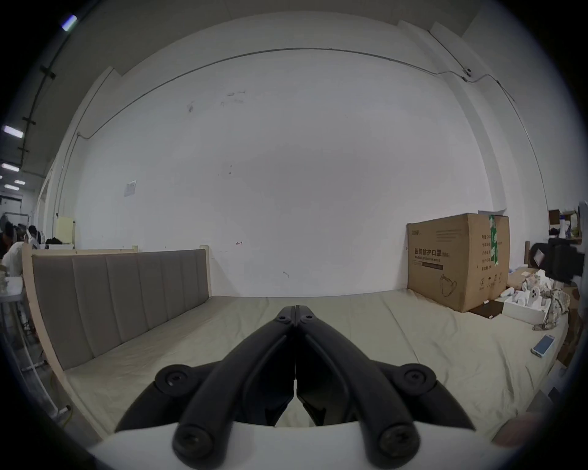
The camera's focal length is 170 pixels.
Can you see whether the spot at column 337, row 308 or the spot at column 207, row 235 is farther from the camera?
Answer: The spot at column 207, row 235.
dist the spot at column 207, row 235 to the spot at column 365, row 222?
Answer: 46.6 inches.
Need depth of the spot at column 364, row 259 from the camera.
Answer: 46.4 inches.
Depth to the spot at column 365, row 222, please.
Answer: 46.8 inches.
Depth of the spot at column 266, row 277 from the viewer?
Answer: 47.3 inches.
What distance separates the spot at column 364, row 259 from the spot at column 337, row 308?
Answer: 17.2 inches.
